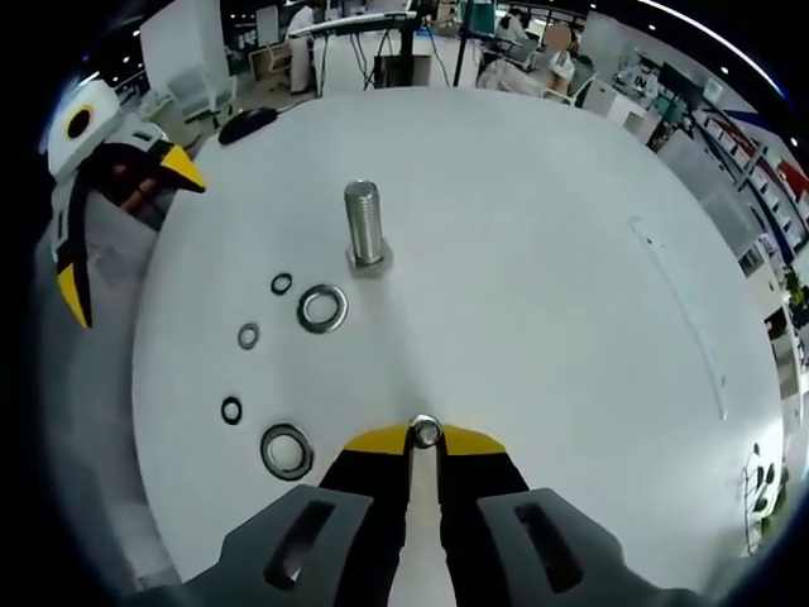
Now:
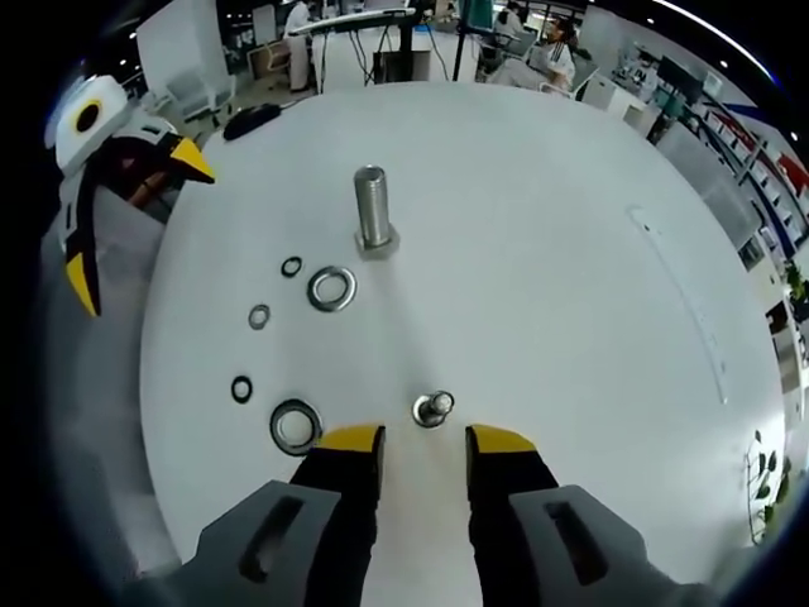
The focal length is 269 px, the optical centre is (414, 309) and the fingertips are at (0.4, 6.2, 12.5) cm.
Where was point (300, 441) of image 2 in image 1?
[291, 466]
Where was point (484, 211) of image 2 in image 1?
[482, 224]
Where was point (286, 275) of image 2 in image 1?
[276, 292]
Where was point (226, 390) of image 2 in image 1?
[216, 410]
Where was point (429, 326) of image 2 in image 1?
[422, 348]
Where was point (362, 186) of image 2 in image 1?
[353, 202]
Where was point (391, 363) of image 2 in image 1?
[383, 387]
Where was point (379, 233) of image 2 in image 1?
[372, 251]
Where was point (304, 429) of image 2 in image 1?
[294, 454]
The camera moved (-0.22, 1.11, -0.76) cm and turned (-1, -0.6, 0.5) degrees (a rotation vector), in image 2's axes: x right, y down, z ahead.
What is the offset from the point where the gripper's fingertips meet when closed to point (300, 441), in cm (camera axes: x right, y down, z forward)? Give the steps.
Match in image 1: (291, 466)
Lens distortion: too large to triangulate
Estimated depth ~ 13.4 cm
Right of the camera ~ -6.7 cm
Down from the camera ~ 7.8 cm
Offset = (right, down, depth) - fingertips = (-6.7, 7.8, 13.4) - (0.4, 6.2, 12.5) = (-7.1, 1.6, 0.9) cm
Between the fingers? no
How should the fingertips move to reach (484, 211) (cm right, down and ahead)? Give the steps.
Match in image 1: (482, 224)
Lens distortion: small
Corrected for the turn = (482, 224) rotated by (1, 0.6, -0.5) degrees = (485, 218)
Disparity in y = 218 - 211 = 7 px, too small to triangulate
Estimated depth ~ 22.0 cm
Right of the camera ~ 6.2 cm
Down from the camera ~ -8.6 cm
Offset = (right, down, depth) - fingertips = (6.2, -8.6, 22.0) - (0.4, 6.2, 12.5) = (5.8, -14.8, 9.5) cm
Between the fingers? no
